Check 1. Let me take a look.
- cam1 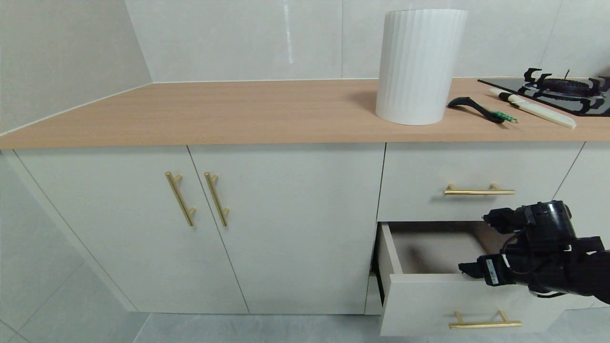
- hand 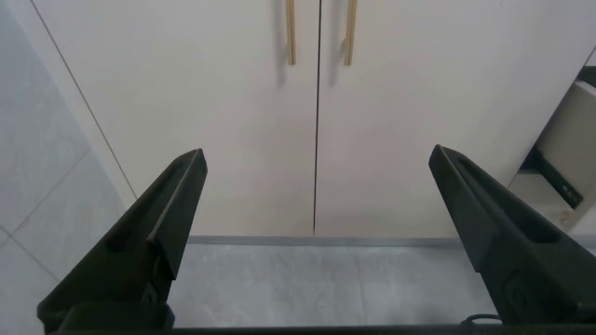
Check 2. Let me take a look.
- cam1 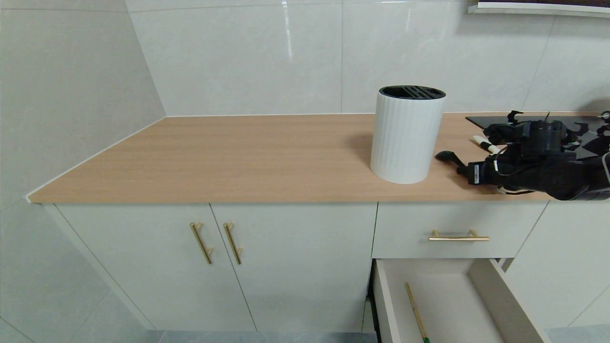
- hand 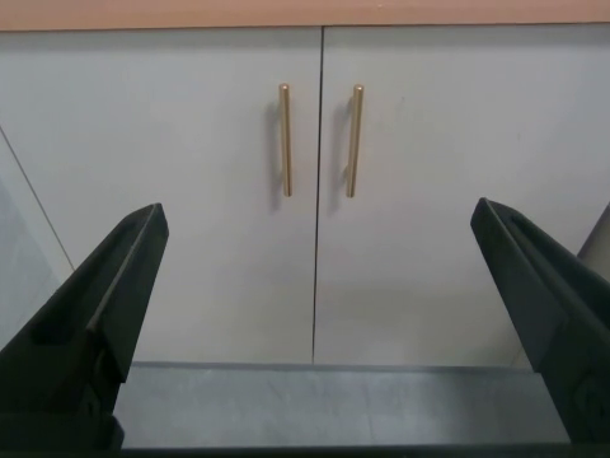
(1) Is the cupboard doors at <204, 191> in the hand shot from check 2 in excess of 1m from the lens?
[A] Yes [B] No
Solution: B
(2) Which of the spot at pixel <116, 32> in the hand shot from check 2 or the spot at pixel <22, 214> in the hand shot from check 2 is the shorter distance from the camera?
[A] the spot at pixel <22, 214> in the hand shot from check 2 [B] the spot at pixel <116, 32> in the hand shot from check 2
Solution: B
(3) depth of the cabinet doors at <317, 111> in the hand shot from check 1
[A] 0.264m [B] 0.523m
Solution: B
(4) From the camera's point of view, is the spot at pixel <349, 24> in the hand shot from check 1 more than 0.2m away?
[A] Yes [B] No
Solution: A
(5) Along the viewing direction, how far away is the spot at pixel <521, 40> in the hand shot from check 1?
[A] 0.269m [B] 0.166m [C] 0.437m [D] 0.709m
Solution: C
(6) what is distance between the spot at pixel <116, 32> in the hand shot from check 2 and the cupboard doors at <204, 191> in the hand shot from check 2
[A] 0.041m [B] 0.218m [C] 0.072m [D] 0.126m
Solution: B
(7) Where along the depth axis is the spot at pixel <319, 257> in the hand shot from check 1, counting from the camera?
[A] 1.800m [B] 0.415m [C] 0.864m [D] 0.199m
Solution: C
